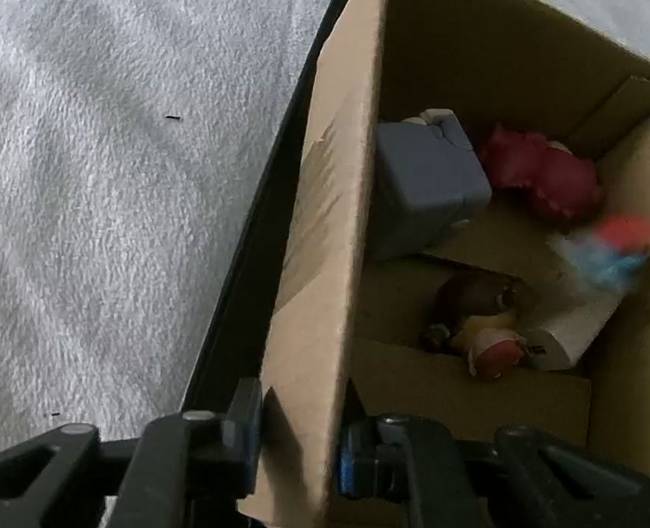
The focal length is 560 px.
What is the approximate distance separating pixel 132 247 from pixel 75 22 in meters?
0.12

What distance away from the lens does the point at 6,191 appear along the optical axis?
0.19m

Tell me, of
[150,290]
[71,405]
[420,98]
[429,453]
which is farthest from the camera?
[420,98]

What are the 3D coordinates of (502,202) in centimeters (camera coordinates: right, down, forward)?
(7.6, -2.6, 23.3)

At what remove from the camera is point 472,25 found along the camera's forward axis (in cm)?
19.5

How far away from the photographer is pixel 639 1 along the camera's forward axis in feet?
1.27

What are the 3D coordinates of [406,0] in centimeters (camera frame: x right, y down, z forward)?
(3.1, -9.6, 18.8)

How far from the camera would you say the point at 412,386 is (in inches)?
7.45

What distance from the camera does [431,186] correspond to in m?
0.18

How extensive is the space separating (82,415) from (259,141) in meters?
0.13

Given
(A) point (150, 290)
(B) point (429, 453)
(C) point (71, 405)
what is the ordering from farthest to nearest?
(A) point (150, 290)
(C) point (71, 405)
(B) point (429, 453)

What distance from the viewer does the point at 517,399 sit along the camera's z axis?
197mm

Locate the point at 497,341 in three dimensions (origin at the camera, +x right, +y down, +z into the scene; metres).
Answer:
(0.062, 0.027, 0.193)

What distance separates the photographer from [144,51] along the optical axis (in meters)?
0.23

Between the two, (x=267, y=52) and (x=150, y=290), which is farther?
(x=267, y=52)

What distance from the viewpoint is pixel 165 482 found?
7.3 cm

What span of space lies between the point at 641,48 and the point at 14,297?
43.0 centimetres

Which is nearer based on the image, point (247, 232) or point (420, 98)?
point (247, 232)

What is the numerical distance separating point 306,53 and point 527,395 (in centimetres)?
18.4

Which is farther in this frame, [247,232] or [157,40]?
[157,40]

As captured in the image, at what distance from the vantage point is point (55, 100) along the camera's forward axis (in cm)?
21.3

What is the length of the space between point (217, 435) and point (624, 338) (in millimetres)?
167

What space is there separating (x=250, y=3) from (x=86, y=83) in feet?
0.31
